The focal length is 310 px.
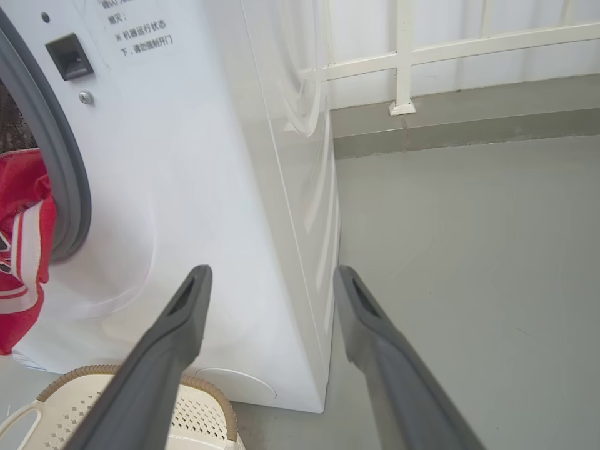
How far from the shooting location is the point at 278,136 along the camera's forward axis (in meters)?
0.23

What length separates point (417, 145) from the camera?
1.01 m

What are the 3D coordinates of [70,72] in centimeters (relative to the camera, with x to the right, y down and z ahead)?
(-13.7, -9.3, 17.2)

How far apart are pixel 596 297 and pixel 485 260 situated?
0.17m

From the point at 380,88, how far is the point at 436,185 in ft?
1.62

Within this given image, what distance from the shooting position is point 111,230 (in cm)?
25.6

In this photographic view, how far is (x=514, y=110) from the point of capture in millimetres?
955

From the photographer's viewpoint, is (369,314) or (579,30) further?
(579,30)

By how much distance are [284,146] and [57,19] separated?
6.24 inches

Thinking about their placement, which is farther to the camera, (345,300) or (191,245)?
(191,245)

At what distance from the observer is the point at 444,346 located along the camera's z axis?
49.4 cm

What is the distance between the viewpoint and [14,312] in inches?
9.17

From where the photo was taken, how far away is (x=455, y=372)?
1.507 feet

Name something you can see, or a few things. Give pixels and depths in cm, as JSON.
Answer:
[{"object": "white railing", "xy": [401, 56], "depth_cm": 100.7}]

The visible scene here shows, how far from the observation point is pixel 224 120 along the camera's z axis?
0.16 metres

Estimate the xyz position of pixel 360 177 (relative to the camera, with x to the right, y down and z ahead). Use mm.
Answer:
(175, -136, 942)

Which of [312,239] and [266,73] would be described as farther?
[312,239]

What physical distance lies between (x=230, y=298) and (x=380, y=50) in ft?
3.44
